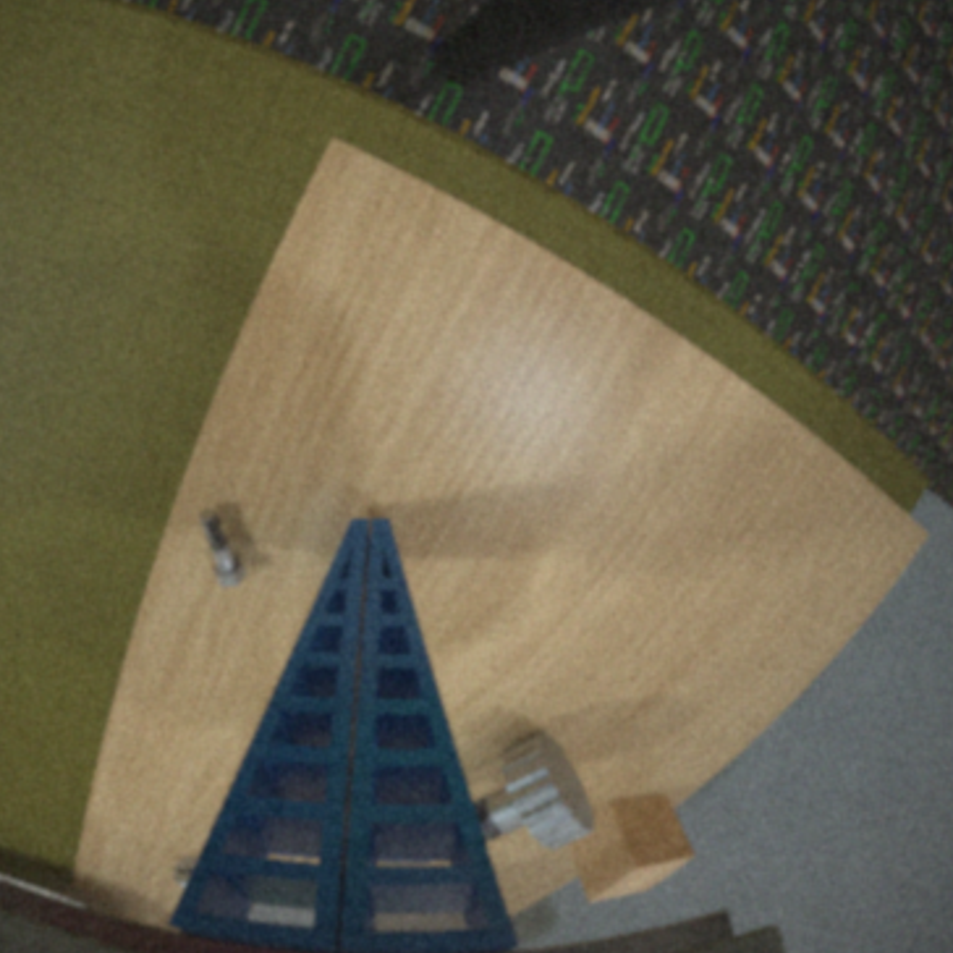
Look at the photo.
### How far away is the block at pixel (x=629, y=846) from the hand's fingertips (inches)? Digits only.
9.4

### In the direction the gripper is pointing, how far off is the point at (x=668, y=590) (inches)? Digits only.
0.5

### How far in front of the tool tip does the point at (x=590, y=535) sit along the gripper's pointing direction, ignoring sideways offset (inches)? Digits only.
0.5

